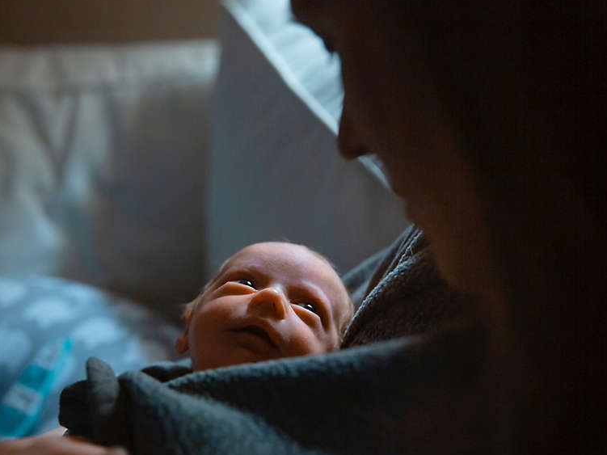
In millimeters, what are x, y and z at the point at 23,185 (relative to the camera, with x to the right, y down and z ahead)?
(-452, -68, 1157)

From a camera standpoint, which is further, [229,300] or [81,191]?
[81,191]

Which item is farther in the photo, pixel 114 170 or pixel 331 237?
pixel 114 170

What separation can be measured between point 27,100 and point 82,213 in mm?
215

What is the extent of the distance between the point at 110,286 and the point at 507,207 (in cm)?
94

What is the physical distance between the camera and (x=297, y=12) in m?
0.46

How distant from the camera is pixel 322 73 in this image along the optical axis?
3.04 feet

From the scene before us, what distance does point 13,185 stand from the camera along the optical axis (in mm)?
1149

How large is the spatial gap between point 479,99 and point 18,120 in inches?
40.0

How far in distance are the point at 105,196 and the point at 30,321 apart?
11.9 inches

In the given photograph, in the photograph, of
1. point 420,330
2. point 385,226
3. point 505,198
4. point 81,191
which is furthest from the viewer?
point 81,191

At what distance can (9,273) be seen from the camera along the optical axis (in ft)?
3.76

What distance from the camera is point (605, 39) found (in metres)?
0.35

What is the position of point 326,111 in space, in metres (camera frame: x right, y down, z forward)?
(0.03, -0.14, 0.89)

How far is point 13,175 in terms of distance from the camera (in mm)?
1152

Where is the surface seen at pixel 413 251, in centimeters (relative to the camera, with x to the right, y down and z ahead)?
(8, 2, 56)

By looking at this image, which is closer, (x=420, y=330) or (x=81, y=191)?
(x=420, y=330)

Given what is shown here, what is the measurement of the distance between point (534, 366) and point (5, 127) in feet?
3.41

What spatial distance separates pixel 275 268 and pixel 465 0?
1.08 feet

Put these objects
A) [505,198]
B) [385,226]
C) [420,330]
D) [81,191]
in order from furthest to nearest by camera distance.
[81,191] → [385,226] → [420,330] → [505,198]

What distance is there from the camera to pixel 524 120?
348mm

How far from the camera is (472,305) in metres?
0.39

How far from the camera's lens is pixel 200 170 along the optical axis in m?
1.23
